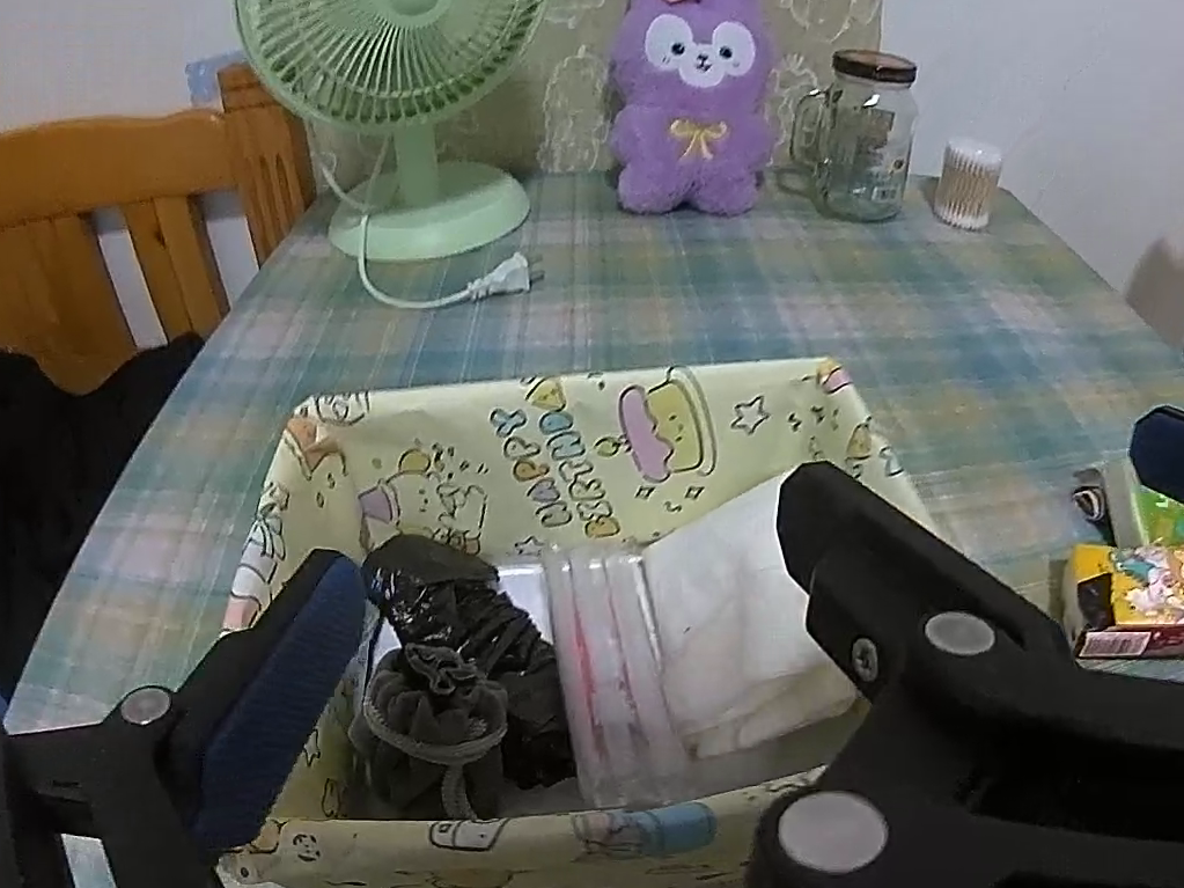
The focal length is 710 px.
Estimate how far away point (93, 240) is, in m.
0.635
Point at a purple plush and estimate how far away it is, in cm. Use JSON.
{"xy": [690, 94], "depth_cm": 54.3}
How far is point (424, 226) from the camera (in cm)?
53.2
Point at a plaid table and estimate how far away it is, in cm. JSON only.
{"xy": [748, 291], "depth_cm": 48.9}
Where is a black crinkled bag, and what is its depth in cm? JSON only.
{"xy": [458, 592], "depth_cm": 23.6}
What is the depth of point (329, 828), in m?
0.113
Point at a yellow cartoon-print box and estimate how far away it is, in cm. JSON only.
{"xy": [586, 430], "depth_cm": 24.7}
